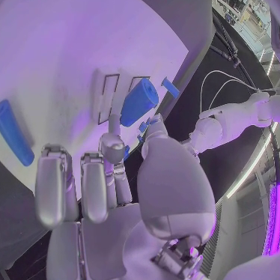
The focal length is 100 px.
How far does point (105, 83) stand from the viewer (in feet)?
0.291

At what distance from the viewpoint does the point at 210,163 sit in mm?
854

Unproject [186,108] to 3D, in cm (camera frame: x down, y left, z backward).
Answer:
(-18.5, -33.3, -67.8)

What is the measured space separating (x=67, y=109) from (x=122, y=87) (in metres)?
0.066

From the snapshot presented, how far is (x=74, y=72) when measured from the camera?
6.5cm

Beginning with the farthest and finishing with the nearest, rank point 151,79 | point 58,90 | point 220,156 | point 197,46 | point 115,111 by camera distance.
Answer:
point 220,156 > point 197,46 > point 151,79 > point 115,111 > point 58,90

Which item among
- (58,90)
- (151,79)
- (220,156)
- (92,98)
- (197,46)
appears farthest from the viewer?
(220,156)

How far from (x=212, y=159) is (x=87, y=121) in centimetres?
107.6

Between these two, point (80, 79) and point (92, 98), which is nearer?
point (80, 79)

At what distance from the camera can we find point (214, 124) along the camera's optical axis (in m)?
0.272

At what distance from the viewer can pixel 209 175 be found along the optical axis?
2.895 ft

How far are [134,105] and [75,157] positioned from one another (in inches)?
4.30

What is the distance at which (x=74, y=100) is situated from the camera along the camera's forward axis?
82 millimetres

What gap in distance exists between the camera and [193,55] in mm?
296

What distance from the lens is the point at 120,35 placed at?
7.6cm

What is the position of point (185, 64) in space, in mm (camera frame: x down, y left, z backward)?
(-205, -155, -290)

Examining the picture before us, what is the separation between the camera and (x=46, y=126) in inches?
2.67

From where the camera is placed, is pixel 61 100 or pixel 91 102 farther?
pixel 91 102

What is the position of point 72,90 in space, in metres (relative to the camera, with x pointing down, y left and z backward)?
(-0.036, 0.060, -0.073)

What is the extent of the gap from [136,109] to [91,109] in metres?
0.055

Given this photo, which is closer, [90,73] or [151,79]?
[90,73]

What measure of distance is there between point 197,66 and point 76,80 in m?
0.653

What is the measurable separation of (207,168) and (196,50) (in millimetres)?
904
